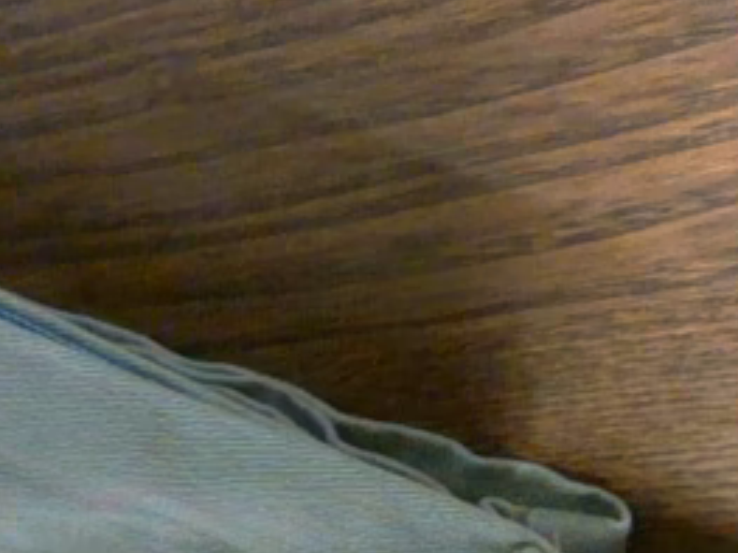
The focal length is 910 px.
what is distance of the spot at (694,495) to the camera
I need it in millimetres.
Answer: 103 mm
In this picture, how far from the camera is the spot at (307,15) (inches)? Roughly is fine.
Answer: 4 in
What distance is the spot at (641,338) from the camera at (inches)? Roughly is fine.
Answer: 4 in
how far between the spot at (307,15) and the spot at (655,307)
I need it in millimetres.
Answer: 52 mm
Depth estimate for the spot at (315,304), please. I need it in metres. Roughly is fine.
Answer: 0.12 m
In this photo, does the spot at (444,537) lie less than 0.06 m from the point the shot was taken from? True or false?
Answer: False
